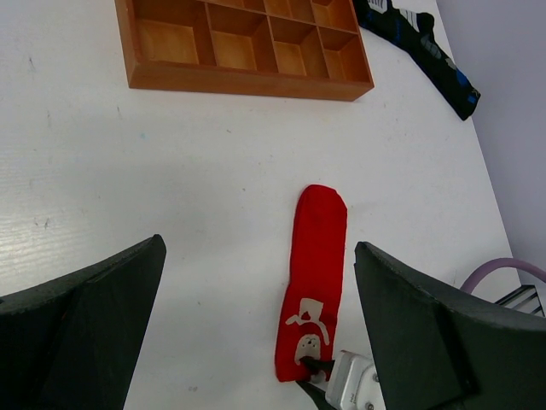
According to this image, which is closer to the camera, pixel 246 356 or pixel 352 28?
pixel 246 356

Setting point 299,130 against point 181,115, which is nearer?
point 181,115

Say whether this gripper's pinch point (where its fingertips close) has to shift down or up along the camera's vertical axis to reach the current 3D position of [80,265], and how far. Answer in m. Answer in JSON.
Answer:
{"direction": "down", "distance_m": 0.037}

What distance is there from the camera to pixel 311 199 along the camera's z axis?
1.473ft

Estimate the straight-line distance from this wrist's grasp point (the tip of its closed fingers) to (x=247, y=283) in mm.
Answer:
252

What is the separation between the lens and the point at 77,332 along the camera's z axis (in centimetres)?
8.4

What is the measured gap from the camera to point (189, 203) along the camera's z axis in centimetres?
37.4

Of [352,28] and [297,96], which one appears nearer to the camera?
[297,96]

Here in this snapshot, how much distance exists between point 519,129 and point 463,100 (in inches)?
5.08

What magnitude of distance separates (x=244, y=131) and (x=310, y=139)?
0.106m

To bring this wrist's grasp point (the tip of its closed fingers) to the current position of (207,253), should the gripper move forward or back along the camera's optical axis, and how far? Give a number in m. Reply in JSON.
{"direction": "forward", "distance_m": 0.224}

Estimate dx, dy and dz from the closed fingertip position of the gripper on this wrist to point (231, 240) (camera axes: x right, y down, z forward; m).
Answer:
(-0.041, 0.021, 0.241)

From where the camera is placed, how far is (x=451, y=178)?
64.5 cm

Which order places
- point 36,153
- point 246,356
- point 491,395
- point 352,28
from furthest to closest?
point 352,28
point 246,356
point 36,153
point 491,395

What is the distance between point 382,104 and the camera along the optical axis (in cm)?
58.2

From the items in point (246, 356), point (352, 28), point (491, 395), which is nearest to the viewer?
point (491, 395)

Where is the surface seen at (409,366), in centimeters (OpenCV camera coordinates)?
(3.7, 4.3, 9.0)

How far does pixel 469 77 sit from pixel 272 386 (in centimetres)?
77.1

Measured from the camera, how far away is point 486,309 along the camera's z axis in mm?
76

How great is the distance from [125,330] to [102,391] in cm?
1.9

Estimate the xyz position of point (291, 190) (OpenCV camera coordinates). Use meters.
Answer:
(0.026, -0.022, 0.447)

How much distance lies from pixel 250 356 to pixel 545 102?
726mm

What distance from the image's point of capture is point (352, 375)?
24.3 centimetres

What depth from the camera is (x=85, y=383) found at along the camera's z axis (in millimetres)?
89

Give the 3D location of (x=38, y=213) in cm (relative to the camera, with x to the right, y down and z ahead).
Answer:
(-21.2, 0.6, 30.1)

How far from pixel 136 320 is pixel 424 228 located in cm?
55.0

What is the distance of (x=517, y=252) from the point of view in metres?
0.723
